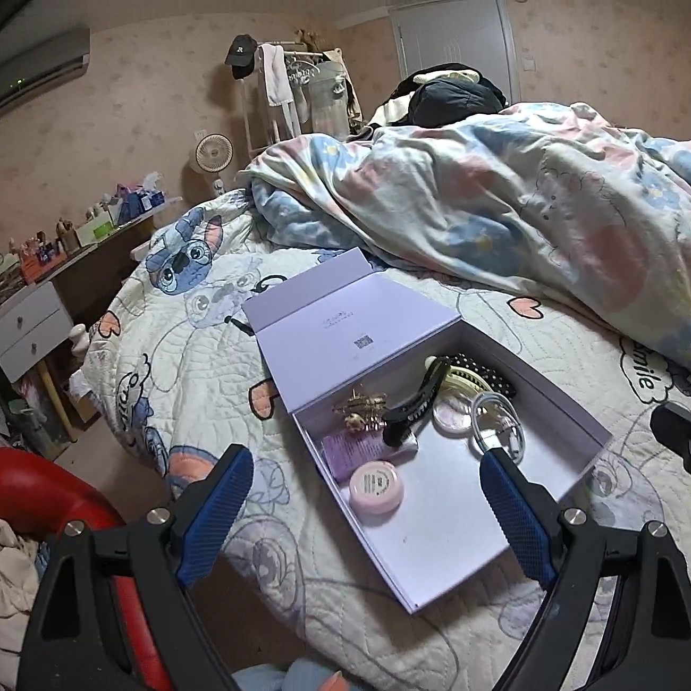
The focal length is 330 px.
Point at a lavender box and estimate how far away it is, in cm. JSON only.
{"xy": [472, 537], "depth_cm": 24.4}
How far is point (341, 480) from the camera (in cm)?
31.0
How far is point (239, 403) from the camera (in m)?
0.398
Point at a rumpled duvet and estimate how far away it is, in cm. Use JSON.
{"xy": [552, 213], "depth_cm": 39.8}
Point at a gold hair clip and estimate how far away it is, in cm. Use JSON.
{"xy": [360, 412], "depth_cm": 33.0}
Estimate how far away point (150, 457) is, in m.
0.366
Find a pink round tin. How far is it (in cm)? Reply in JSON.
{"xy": [376, 487], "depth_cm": 28.0}
